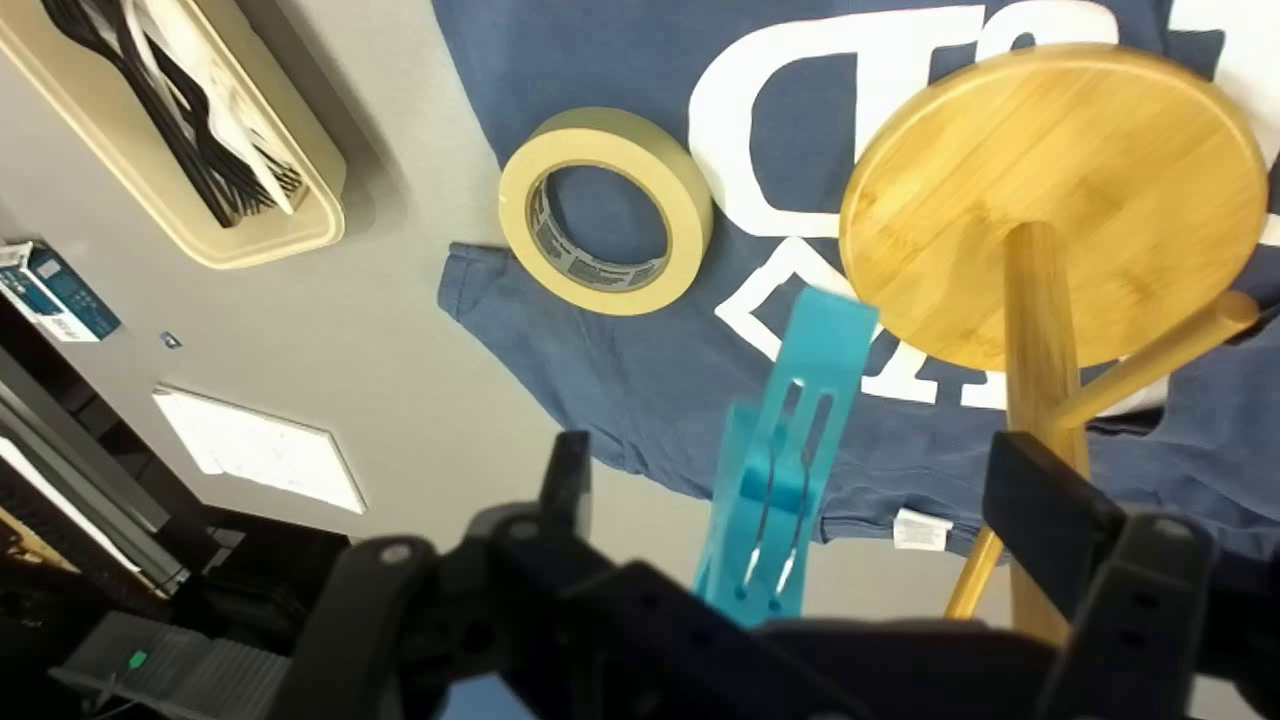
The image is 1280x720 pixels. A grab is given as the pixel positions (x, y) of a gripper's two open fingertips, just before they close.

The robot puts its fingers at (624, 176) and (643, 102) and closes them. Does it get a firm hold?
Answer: Yes

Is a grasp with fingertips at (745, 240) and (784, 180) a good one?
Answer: No

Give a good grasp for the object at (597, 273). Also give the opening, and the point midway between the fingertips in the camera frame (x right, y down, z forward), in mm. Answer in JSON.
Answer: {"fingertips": [[646, 237], [709, 283]], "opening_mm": 43, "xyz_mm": [20, -55, 405]}

